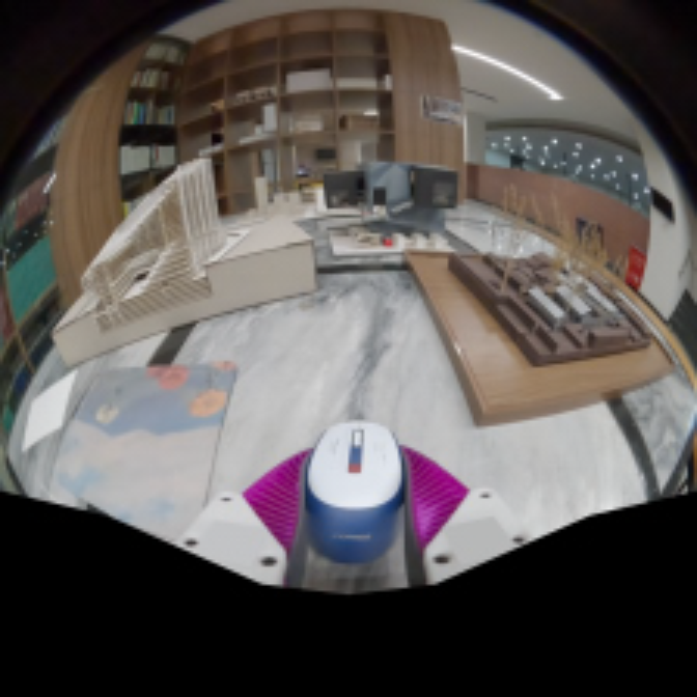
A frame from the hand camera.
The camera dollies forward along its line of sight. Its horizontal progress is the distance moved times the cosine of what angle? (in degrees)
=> 38
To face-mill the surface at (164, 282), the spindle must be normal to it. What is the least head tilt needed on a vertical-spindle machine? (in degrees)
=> 84
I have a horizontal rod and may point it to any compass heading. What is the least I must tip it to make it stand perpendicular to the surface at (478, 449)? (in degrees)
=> 90
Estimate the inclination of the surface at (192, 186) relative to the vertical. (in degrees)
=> 3
